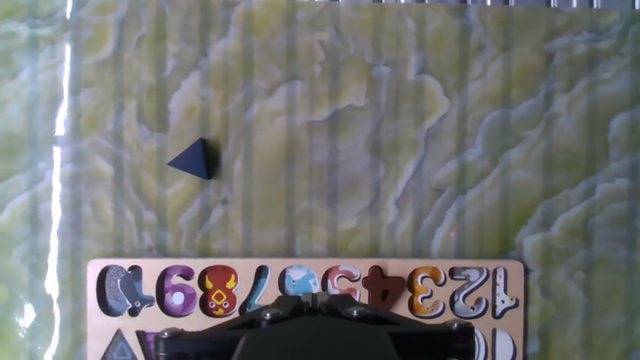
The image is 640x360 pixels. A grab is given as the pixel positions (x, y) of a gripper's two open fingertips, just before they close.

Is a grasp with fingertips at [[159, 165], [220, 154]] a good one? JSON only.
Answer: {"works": true}

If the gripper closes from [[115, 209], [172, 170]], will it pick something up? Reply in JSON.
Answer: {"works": false, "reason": "finger_hits_object"}

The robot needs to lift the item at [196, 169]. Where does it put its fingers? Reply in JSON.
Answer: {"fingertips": [[169, 183], [224, 143]]}

